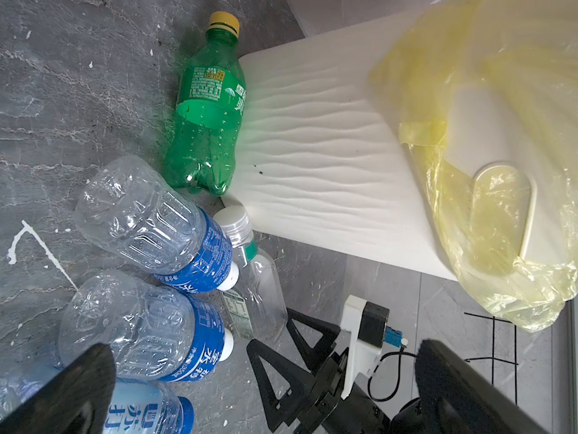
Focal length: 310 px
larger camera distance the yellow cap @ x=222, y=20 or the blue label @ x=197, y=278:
the yellow cap
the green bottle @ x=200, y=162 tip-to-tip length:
0.158 m
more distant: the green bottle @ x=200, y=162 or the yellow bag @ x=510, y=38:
the green bottle
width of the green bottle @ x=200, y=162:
0.058 m
